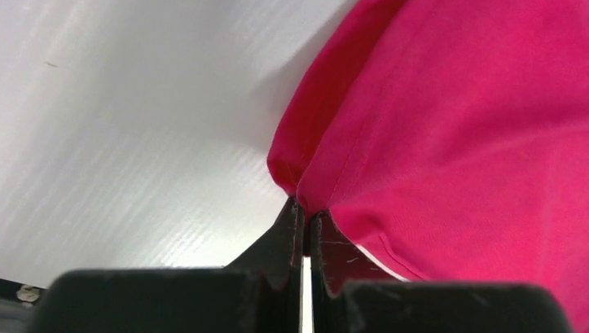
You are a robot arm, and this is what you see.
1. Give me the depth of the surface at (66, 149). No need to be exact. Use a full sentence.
The depth of the surface at (66, 149) is 6 in.
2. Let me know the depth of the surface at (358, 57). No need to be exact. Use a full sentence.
The z-distance from the camera to the surface at (358, 57) is 6 in.
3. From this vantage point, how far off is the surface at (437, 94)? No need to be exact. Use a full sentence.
The camera's distance to the surface at (437, 94) comes out to 6 in.
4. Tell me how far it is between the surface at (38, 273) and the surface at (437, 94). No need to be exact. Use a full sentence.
Measured point to point, the surface at (38, 273) and the surface at (437, 94) are 8 in apart.
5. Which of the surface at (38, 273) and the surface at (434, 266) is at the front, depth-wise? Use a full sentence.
Of the surface at (38, 273) and the surface at (434, 266), nearest the camera position is the surface at (38, 273).
